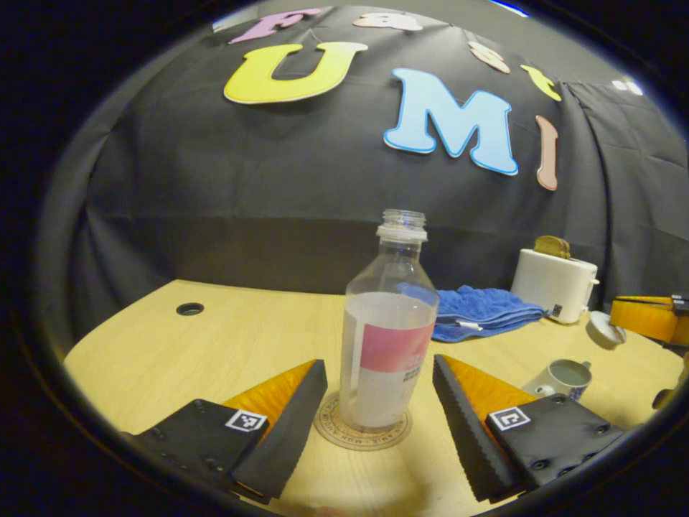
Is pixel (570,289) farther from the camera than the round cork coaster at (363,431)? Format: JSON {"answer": true}
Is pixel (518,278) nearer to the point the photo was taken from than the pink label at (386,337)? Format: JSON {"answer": false}
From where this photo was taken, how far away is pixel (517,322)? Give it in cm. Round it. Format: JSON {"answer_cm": 36}
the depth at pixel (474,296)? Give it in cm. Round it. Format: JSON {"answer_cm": 44}
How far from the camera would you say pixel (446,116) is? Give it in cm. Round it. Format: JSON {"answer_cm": 42}
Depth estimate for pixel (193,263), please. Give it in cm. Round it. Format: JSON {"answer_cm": 47}
